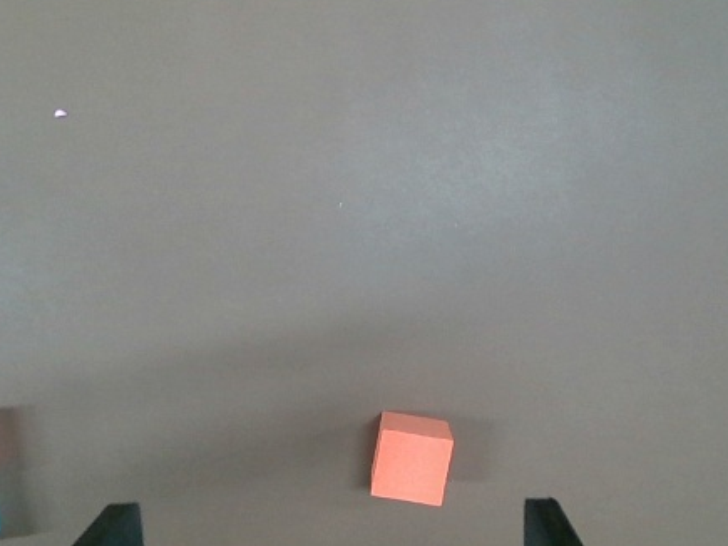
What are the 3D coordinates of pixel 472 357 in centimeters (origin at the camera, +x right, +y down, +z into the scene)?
(10.1, 7.9, 60.2)

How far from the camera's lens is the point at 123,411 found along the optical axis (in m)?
0.62

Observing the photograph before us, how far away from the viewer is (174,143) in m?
0.60

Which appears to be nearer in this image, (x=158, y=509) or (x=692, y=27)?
(x=692, y=27)

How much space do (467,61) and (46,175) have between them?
15.90 inches

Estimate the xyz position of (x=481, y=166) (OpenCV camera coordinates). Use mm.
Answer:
(108, -97, 592)

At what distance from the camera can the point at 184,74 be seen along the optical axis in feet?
1.96

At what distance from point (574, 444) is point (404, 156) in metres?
0.31

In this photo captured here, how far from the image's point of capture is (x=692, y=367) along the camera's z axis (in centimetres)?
59.5

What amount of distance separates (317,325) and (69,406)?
248 millimetres

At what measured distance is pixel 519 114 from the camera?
58.8 cm

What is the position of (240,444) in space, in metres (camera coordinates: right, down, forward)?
(-0.117, 0.162, 0.614)

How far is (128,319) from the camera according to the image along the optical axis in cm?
61.1

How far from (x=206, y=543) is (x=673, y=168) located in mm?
562

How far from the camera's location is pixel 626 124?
585mm

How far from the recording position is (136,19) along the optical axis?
23.43 inches

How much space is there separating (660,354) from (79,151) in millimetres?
572

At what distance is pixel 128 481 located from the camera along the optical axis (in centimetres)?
62.0

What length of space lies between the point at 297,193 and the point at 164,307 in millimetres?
163
